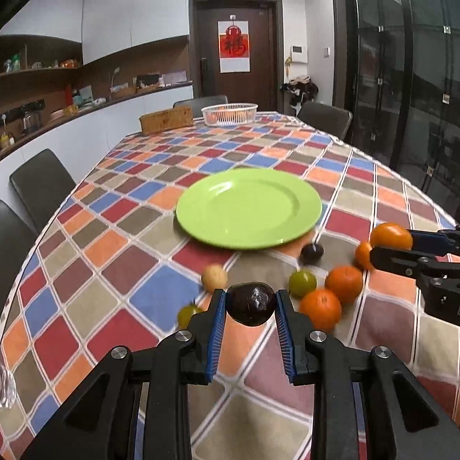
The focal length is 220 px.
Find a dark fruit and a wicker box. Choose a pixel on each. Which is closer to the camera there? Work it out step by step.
Dark fruit: pixel (249, 302), depth ≈ 11.2 cm
Wicker box: pixel (178, 117), depth ≈ 86.1 cm
Compare the depths: 11.2 < 86.1
Closer: dark fruit
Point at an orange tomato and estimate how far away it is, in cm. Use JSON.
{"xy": [320, 304], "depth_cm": 17.3}
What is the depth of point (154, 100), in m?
1.528
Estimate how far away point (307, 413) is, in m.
0.128
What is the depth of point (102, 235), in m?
0.305
